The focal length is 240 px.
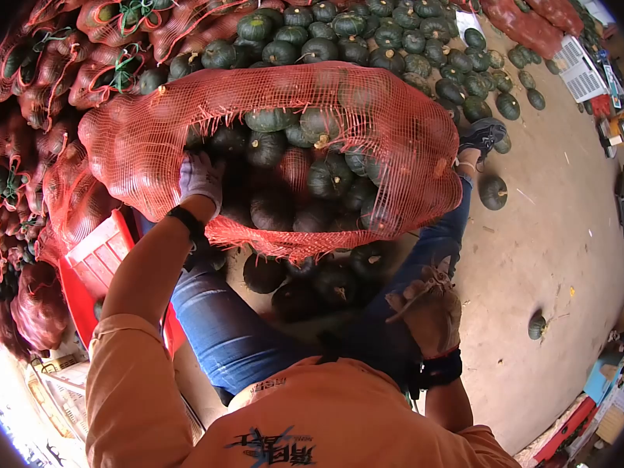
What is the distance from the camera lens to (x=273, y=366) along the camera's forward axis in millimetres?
388

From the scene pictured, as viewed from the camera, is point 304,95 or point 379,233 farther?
point 379,233

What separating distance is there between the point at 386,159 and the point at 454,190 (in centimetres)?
14.7

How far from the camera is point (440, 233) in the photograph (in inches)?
19.14

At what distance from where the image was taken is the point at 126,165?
0.32 meters

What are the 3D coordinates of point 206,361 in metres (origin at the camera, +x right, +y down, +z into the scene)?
(-0.204, 0.248, 0.383)

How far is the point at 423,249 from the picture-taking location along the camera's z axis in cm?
47.6

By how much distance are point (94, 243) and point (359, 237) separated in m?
0.70

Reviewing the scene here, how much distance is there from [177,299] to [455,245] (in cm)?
61.0

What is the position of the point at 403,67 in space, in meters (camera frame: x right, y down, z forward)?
(0.289, -0.525, 0.583)

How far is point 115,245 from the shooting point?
1.611 ft

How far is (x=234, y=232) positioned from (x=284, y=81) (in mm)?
286

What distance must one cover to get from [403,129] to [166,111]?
402mm

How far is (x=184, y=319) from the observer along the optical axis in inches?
16.32

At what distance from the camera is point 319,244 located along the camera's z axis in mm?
440

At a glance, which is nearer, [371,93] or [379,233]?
[371,93]

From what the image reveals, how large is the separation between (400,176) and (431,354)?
0.31m

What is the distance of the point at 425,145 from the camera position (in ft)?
1.14

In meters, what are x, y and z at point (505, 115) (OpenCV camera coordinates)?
(0.727, -0.441, 0.593)

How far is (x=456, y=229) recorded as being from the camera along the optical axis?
1.609 ft
